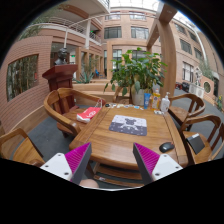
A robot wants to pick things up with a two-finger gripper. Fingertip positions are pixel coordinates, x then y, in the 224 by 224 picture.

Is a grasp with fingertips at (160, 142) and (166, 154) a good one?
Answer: Yes

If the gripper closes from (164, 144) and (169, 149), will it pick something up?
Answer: No

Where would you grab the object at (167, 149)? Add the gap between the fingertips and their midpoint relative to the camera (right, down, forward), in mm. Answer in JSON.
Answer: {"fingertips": [[163, 142], [170, 151]], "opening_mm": 78, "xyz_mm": [315, 202, 396]}

